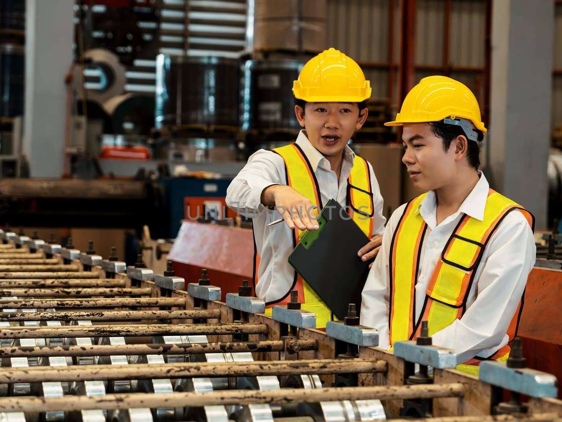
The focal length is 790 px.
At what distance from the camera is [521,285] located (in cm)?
196

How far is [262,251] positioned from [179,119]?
763 cm

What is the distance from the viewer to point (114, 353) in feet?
5.13

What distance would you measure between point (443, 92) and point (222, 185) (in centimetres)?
599

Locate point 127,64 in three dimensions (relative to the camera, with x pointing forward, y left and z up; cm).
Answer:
(1656, 322, 307)

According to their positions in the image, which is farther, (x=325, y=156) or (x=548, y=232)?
(x=548, y=232)

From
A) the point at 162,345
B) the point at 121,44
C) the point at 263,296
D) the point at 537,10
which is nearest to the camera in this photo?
the point at 162,345

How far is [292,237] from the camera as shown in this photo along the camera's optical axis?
2.56 m

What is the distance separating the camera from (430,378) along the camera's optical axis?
144cm

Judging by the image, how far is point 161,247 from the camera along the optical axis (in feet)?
20.6

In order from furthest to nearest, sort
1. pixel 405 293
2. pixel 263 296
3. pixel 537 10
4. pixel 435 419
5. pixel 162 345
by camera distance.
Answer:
pixel 537 10 → pixel 263 296 → pixel 405 293 → pixel 162 345 → pixel 435 419

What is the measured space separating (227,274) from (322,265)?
7.74 ft

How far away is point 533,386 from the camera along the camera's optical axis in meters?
1.21

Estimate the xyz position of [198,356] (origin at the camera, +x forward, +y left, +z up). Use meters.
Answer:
(1.75, 0.18, -0.32)

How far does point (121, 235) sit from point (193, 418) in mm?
6954

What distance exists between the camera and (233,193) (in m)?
2.48

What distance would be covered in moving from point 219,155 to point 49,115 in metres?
2.20

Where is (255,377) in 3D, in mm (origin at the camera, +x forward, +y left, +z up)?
(1550, 50, -327)

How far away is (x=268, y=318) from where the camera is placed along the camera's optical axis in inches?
73.4

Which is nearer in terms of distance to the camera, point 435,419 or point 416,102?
point 435,419

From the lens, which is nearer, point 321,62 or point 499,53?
point 321,62

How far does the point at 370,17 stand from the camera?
55.9 feet

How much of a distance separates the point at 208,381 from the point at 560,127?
1510 cm
